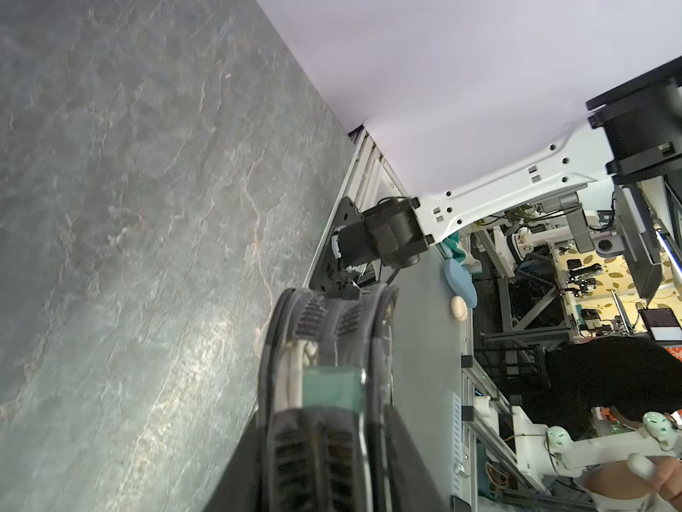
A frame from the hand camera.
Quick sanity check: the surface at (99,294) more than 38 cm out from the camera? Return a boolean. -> False
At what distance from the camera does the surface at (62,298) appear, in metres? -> 0.215 m.
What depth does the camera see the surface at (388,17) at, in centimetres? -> 52.2 cm.
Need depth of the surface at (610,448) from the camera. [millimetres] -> 803 mm.
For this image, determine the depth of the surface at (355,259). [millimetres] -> 441 mm.
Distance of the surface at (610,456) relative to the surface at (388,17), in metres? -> 1.040 m.
